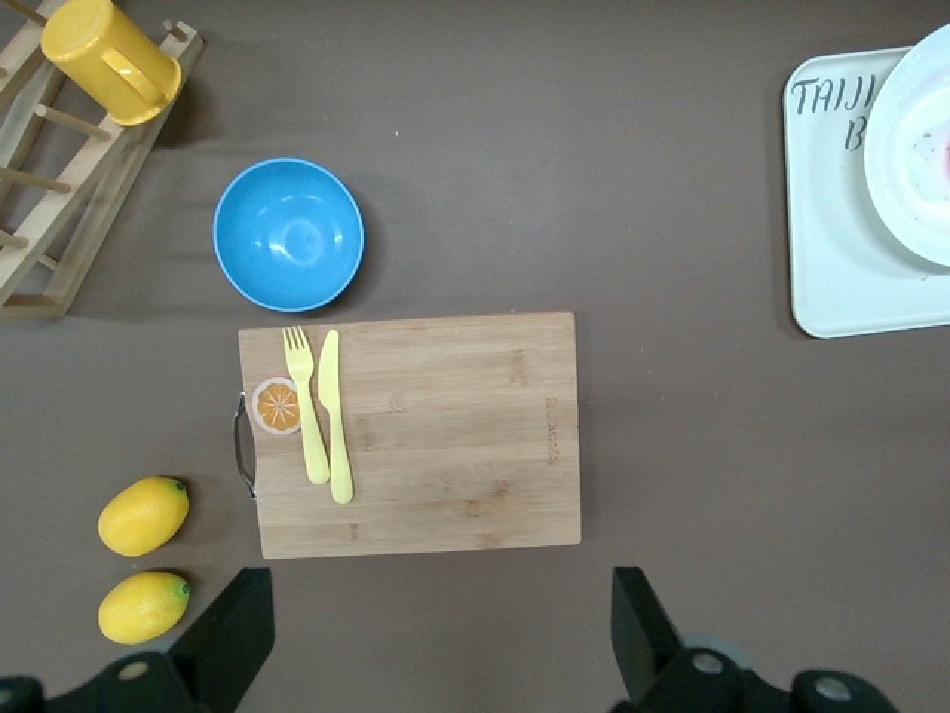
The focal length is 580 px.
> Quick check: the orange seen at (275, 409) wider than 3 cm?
yes
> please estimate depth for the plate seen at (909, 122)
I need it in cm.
54.8
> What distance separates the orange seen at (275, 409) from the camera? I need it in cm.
56.6
